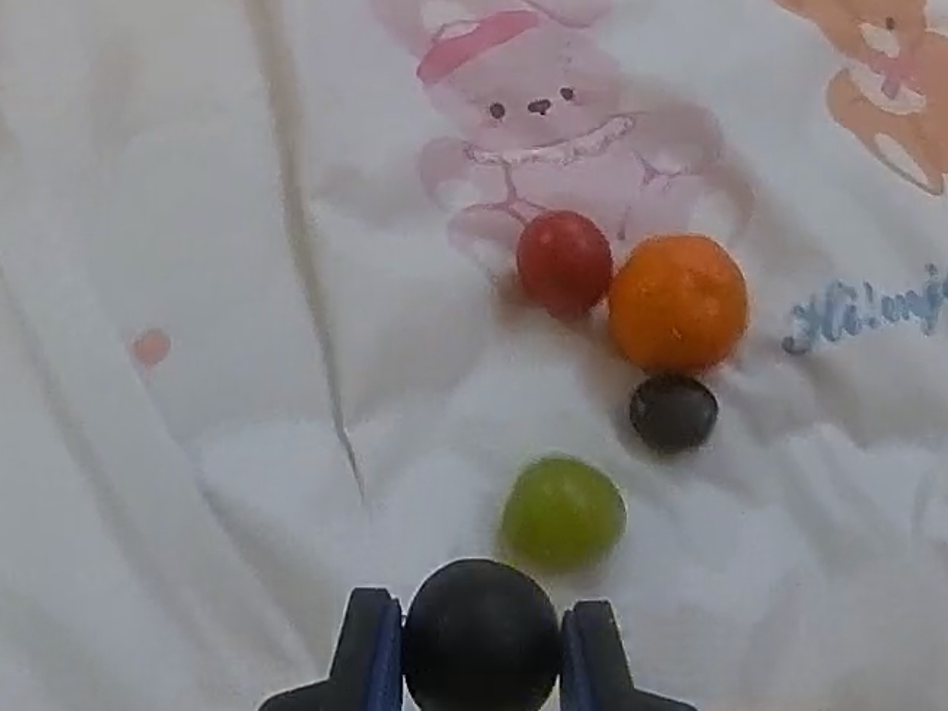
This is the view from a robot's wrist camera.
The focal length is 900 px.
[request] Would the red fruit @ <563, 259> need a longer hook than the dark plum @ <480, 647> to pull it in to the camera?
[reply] yes
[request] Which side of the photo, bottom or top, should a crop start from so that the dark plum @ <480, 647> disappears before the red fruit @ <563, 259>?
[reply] bottom
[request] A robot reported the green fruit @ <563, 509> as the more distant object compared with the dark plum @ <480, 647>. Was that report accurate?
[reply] yes
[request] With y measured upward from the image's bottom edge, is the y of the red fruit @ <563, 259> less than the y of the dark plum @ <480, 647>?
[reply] no
